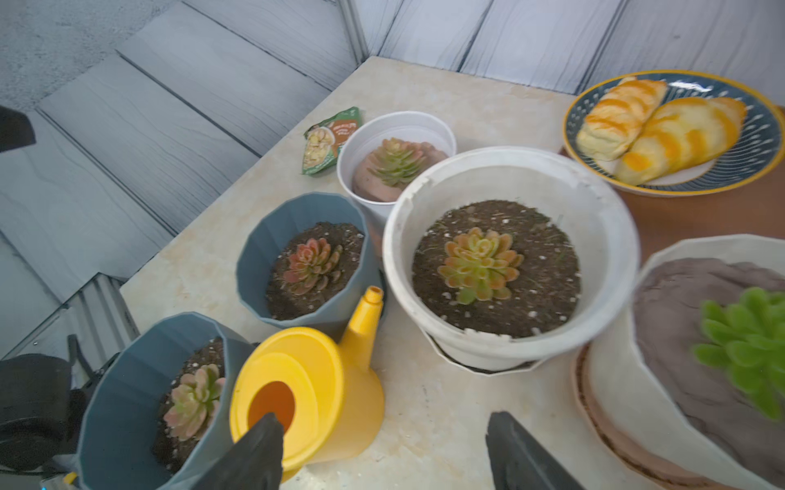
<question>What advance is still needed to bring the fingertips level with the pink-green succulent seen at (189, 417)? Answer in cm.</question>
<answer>10.0 cm</answer>
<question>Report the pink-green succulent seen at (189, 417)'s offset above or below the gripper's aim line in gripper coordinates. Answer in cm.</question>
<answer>14.2 cm down</answer>
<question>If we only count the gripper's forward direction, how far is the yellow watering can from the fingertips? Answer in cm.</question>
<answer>8.0 cm</answer>
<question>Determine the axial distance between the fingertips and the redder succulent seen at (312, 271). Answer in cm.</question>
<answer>17.5 cm</answer>
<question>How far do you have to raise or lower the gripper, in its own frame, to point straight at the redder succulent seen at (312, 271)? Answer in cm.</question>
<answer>4.1 cm down</answer>
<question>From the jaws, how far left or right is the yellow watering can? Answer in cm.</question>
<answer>5.8 cm to the left</answer>
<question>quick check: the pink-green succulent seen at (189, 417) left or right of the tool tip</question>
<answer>left</answer>
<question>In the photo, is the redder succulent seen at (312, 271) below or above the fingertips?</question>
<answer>above</answer>
